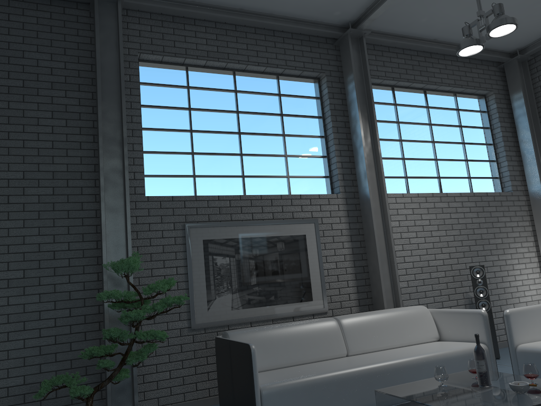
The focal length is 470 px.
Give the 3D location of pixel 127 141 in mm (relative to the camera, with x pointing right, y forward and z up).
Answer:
(-1386, 4546, 592)

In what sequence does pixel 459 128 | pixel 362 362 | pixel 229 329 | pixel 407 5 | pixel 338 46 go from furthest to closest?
pixel 459 128 → pixel 338 46 → pixel 407 5 → pixel 229 329 → pixel 362 362

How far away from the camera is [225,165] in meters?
5.12

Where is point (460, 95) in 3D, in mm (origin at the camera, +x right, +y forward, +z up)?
(2752, 6769, 1546)

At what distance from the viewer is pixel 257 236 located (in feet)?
16.0

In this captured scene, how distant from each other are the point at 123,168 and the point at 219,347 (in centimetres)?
180

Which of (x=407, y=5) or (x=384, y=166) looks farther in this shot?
(x=384, y=166)

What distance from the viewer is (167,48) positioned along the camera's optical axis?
193 inches

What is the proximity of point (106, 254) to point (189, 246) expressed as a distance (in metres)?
0.81

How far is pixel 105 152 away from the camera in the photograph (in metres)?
4.24

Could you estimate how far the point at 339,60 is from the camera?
18.9ft

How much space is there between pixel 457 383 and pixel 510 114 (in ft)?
16.5

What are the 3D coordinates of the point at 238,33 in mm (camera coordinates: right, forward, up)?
(-360, 5279, 1908)

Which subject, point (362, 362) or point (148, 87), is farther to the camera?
point (148, 87)

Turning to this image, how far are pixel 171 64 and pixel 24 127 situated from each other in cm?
164

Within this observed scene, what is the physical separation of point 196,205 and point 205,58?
1.62 meters

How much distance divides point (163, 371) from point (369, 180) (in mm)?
2895

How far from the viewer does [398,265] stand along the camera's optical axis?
18.1ft

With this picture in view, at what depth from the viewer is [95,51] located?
4.39 metres

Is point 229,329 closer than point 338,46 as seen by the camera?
Yes

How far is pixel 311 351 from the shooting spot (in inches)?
157

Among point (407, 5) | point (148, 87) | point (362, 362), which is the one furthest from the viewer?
point (407, 5)

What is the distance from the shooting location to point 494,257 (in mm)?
6135
